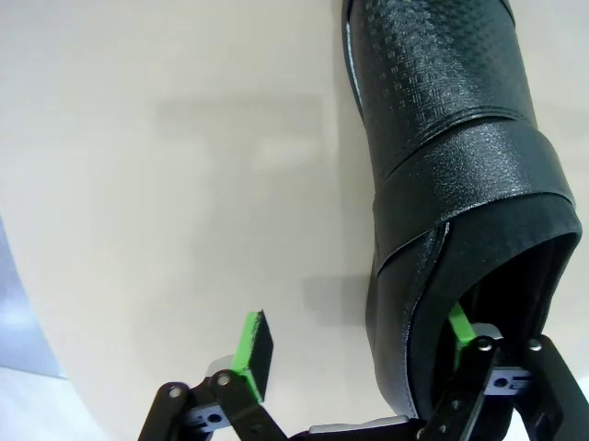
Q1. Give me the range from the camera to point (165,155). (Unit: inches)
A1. I'd estimate 6.0 inches.

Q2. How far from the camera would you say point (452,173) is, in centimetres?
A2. Roughly 8.1 centimetres from the viewpoint.

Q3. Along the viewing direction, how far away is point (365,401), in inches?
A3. 8.6 inches.

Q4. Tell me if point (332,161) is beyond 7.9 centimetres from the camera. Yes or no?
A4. Yes.

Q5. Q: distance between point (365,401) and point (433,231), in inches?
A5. Approximately 7.3 inches.

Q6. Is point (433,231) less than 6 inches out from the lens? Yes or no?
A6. Yes.

